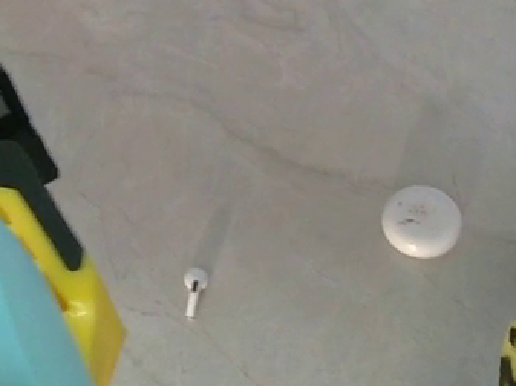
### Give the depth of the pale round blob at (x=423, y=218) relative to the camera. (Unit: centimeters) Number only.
38.4

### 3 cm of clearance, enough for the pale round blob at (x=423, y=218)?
No.

